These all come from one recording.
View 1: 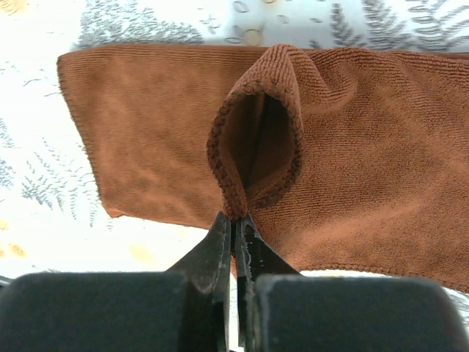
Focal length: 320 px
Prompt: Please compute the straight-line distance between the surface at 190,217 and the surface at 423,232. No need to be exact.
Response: ~17 cm

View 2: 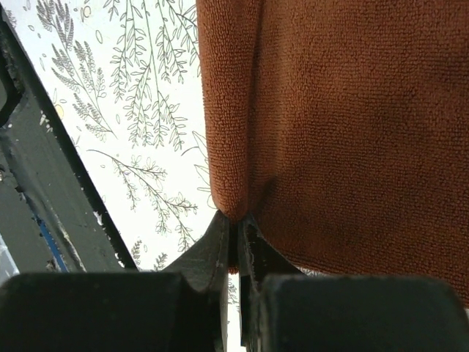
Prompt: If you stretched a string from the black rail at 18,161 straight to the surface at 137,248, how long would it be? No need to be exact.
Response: ~12 cm

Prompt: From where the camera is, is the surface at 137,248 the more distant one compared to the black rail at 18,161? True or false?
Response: False

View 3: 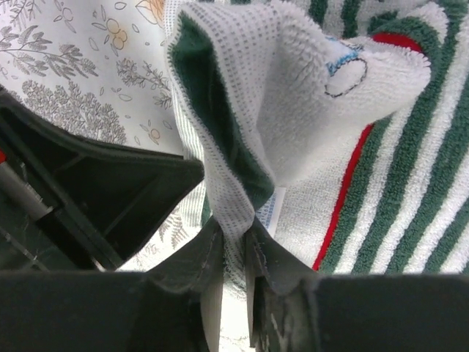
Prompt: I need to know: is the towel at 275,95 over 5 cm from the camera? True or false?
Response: True

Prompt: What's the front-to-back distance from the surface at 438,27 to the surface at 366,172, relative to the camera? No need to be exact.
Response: ~3 cm

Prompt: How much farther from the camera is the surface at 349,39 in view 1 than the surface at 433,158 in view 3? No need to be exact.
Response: 4 cm

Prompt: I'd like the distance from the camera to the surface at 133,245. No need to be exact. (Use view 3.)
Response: ~18 cm

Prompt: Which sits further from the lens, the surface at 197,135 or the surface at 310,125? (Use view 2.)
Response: The surface at 197,135

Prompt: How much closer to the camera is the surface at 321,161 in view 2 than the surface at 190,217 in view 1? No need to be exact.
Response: 14 cm

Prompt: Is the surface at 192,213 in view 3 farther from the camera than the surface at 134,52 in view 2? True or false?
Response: True

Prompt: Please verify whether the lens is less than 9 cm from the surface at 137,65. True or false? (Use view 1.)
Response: False

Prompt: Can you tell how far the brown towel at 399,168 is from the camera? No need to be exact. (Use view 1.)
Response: ~19 cm

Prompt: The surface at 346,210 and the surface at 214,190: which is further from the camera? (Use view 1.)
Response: The surface at 214,190

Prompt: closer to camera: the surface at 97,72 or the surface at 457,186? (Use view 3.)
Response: The surface at 457,186

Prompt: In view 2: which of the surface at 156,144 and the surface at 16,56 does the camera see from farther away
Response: The surface at 16,56

